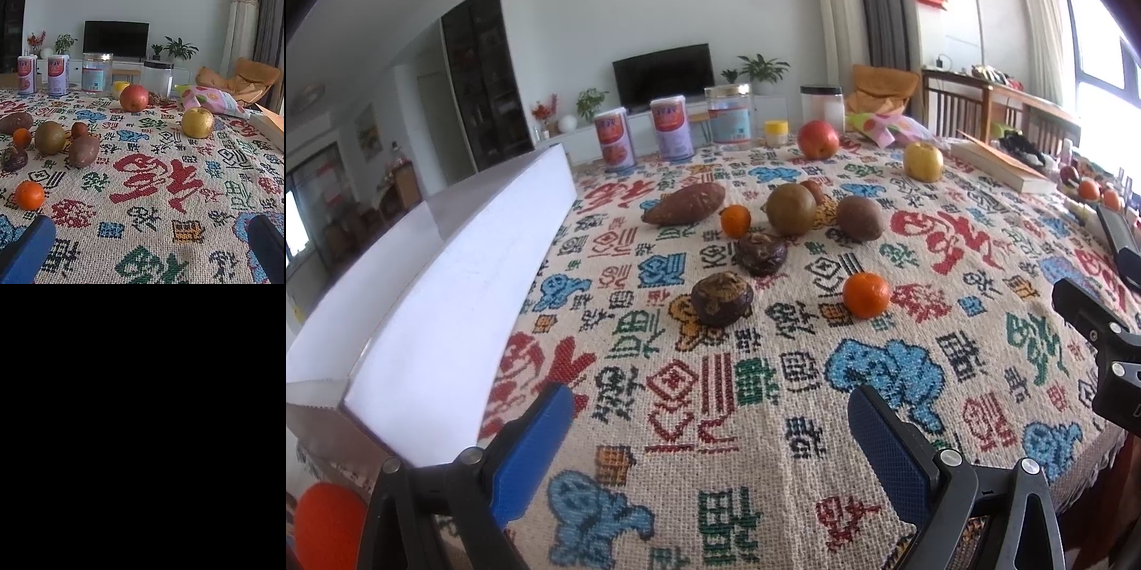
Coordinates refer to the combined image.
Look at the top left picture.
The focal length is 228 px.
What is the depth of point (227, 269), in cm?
17.4
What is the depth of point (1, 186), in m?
0.236
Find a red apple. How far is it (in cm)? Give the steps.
Pixel: (133, 98)
Edges: (119, 98), (149, 98)
Apparent size = 149 - 119 = 30 px
True size ≈ 6.9 cm
Distance = focal length * true size / apparent size = 228 * 6.9 / 30 = 52.4 cm
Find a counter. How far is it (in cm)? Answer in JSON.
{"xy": [154, 177], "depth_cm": 29.8}
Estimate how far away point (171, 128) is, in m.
0.469
